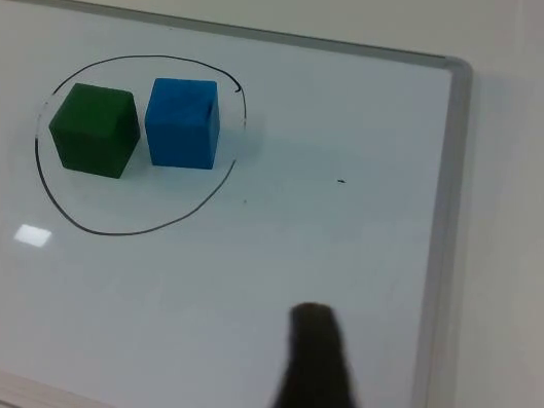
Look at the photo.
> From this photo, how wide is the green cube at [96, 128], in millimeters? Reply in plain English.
The breadth of the green cube at [96, 128] is about 72mm.
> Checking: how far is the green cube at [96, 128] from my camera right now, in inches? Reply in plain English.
From the viewpoint of this photo, the green cube at [96, 128] is 18.0in away.
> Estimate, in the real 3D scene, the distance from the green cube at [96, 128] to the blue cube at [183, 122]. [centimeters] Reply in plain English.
The actual distance between the green cube at [96, 128] and the blue cube at [183, 122] is close to 6.4cm.
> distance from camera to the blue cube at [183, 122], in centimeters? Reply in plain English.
The camera is separated from the blue cube at [183, 122] by 45.3cm.
